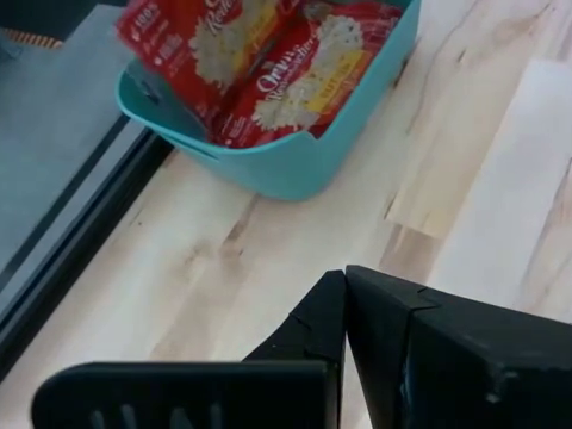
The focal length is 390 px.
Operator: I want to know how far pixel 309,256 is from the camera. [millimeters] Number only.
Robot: 252
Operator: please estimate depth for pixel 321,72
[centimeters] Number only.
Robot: 27.9
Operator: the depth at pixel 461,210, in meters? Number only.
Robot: 0.235
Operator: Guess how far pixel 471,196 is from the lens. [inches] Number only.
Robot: 9.4
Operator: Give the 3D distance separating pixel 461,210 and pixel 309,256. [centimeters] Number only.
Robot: 10.0
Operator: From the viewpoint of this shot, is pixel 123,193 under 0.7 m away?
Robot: Yes
